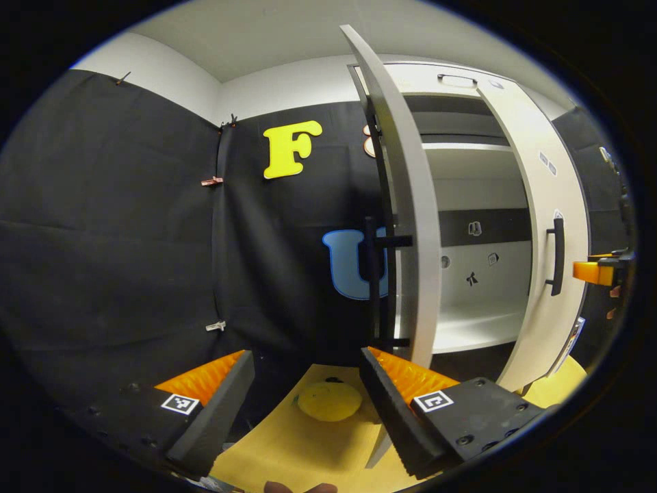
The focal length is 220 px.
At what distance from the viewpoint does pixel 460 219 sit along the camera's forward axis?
0.584 meters

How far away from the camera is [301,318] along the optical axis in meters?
0.878

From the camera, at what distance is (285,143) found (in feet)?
3.067

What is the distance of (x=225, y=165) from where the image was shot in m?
0.929

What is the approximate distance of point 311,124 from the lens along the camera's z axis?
927mm

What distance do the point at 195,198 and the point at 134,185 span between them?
30.1 cm

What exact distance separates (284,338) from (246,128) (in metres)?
1.223

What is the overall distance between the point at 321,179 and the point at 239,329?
0.847 m

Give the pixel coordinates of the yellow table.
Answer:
(292,445)

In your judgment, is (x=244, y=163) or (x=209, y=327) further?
(x=244, y=163)

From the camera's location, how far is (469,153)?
37.7 centimetres

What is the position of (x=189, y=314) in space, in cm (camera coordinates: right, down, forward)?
(-51.8, 29.4, 66.7)

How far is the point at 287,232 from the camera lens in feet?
2.968

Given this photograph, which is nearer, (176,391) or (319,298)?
(176,391)

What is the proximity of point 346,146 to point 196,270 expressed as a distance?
87.6 cm

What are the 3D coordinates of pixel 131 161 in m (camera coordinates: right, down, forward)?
(-0.660, -0.340, 0.461)

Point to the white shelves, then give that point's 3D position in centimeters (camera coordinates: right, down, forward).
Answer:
(473, 329), at (35.0, 21.5, 40.2)

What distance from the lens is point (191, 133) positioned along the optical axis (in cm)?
74.5
